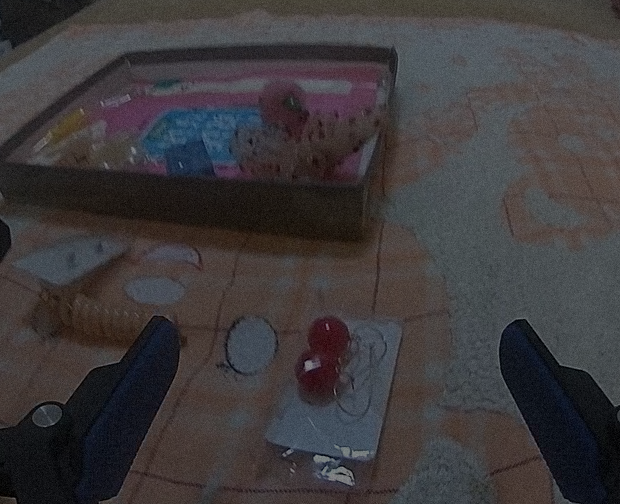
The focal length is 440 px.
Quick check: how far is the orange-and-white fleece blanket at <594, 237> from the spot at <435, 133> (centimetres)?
14.6
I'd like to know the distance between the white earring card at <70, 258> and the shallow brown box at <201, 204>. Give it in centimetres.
8.2
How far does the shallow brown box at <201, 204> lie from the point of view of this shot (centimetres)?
24.9
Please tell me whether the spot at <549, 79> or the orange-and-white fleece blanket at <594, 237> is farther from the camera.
spot at <549, 79>
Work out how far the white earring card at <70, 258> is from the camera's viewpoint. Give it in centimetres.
20.5
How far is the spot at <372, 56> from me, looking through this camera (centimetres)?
37.9
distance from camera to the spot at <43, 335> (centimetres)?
19.8
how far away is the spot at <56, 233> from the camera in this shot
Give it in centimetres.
26.6
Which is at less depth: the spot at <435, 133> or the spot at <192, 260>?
spot at <192, 260>
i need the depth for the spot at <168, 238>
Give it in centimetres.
25.8
